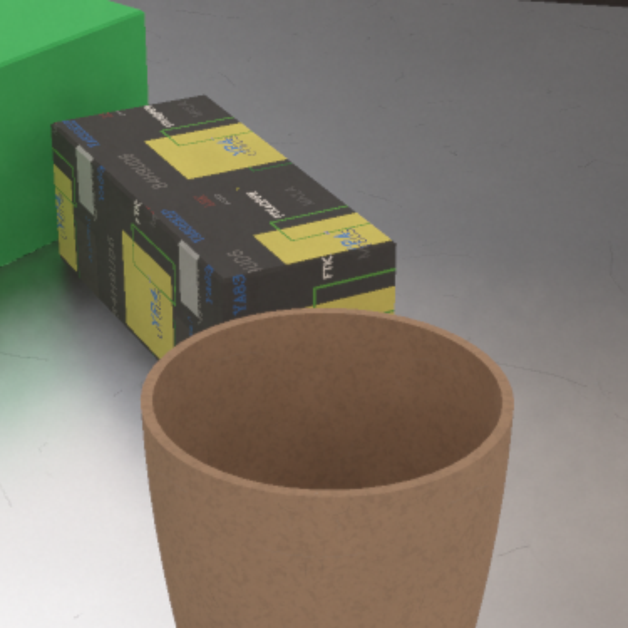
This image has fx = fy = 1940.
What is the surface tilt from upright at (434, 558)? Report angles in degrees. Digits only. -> 4
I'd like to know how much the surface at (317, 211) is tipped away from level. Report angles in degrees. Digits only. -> 0
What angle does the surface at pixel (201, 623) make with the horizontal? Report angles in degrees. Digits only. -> 82
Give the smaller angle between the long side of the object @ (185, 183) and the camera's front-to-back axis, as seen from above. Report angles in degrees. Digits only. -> 28
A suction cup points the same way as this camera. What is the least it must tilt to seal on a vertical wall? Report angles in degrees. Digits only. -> 28
